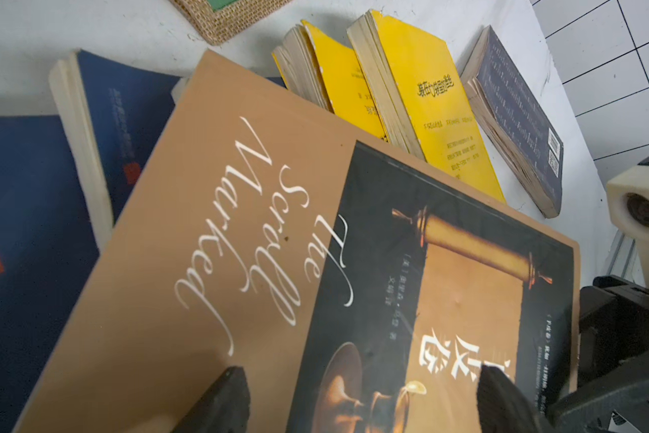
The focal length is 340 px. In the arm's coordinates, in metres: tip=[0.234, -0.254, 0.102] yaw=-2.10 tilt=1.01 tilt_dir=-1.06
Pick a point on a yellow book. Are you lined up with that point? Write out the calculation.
Yellow book: pixel (315, 62)
Spot straight below the gripper: (313, 373)
Gap right in the image ≈ 0.005 m
Gap up in the image ≈ 0.127 m
Image right, in the arm's axes = (cos(yaw), sin(yaw)) = (cos(-2.10), sin(-2.10)) = (-0.505, -0.863)
Image up, in the arm's axes = (-sin(yaw), cos(yaw)) = (0.863, -0.505)
Move = gap right × image right + gap up × image up = 0.005 × (-0.505, -0.863) + 0.127 × (0.863, -0.505) = (0.107, -0.068) m
New position = tip + move = (0.234, -0.254) + (0.107, -0.068) = (0.341, -0.322) m
Distance to move = √(0.107² + (-0.068)²) = 0.127 m
Lined up (within 0.02 m)? 0.127 ≥ 0.02, so no
